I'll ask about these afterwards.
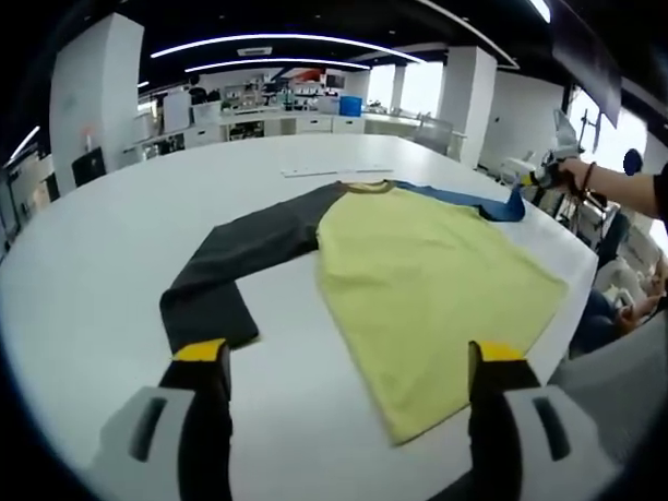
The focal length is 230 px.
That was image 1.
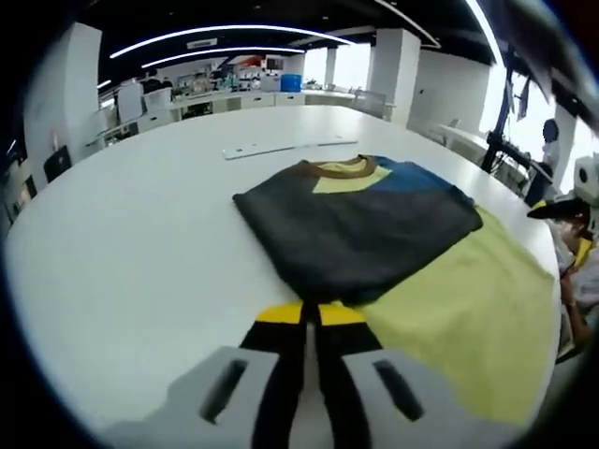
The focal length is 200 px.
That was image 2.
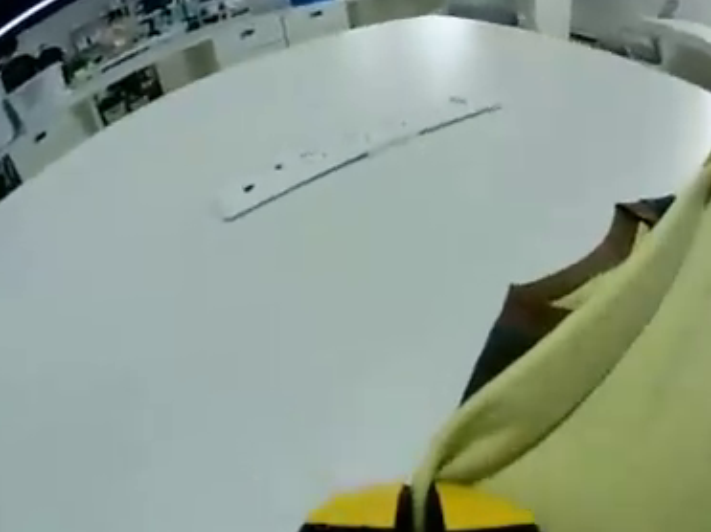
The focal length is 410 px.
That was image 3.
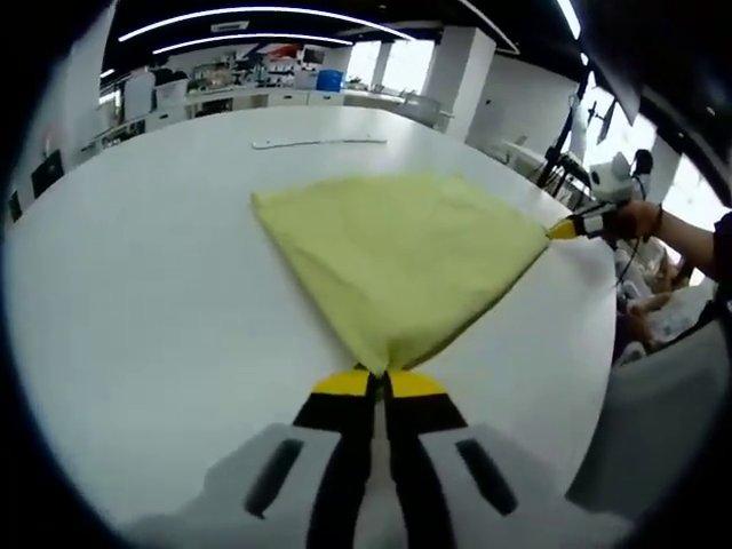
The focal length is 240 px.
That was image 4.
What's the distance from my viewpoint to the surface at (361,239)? 206 millimetres.
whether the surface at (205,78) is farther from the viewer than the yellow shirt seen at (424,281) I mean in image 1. Yep.
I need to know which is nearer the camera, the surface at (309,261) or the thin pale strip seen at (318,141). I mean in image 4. The surface at (309,261).
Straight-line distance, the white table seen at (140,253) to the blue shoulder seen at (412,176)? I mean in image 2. 387 millimetres.
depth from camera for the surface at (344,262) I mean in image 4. 181 millimetres.
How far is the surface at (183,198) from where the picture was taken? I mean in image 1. 410 millimetres.
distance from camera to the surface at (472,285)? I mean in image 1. 250 millimetres.
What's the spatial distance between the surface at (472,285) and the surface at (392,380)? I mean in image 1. 167 millimetres.
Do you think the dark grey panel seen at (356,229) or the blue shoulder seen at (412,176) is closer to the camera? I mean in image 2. The dark grey panel.
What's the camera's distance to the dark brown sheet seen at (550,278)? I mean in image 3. 191 millimetres.
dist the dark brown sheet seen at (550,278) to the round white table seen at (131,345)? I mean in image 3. 242 millimetres.
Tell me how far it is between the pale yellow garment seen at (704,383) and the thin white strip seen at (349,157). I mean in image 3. 293 millimetres.
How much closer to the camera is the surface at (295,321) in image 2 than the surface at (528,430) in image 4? 21 millimetres.
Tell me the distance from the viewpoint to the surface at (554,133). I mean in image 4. 3088 millimetres.
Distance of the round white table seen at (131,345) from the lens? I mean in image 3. 216 millimetres.
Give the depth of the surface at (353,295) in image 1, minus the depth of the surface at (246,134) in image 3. -182 millimetres.
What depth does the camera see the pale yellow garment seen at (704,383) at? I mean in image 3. 121 millimetres.
